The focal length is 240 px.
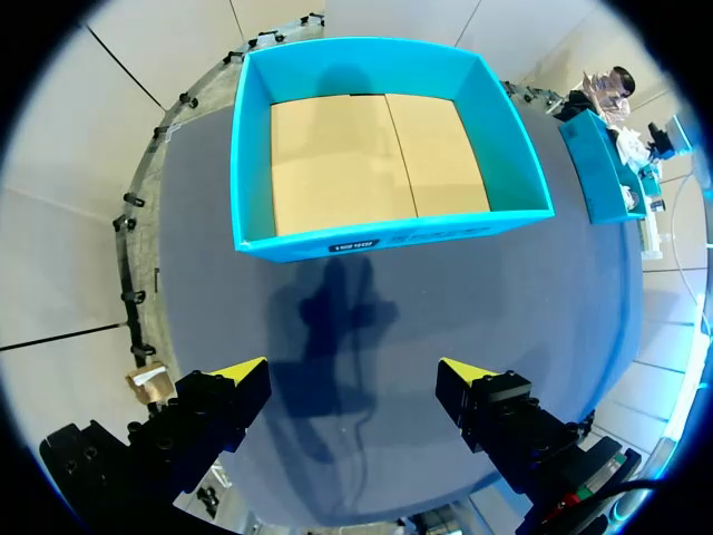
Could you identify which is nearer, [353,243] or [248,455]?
[353,243]

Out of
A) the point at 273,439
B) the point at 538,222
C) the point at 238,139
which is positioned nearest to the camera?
the point at 238,139

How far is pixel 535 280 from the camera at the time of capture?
363mm

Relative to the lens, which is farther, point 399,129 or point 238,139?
point 399,129

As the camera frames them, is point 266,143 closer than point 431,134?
Yes

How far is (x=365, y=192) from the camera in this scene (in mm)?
340

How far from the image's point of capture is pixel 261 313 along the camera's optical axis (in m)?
0.327

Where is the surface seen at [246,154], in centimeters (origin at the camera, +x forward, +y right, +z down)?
(21.7, -11.9, -13.0)

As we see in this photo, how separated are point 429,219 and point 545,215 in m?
0.171

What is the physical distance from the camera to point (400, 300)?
0.342 m

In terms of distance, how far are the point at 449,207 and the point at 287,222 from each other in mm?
253

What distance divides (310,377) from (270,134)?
0.395 metres

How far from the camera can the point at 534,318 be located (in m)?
0.361

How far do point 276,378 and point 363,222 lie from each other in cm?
27.3

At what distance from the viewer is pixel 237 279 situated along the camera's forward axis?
326 millimetres

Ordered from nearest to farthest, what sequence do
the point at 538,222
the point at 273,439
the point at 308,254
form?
1. the point at 308,254
2. the point at 273,439
3. the point at 538,222

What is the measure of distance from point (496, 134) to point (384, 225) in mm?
278

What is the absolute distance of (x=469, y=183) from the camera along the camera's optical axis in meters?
0.353

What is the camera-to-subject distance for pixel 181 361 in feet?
1.026

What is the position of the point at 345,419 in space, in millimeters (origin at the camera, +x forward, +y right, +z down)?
(330, -14, 239)

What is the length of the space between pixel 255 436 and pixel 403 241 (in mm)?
409

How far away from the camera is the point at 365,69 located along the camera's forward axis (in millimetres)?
280

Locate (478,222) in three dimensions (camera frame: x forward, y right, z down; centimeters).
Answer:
(21.7, 12.8, -5.2)
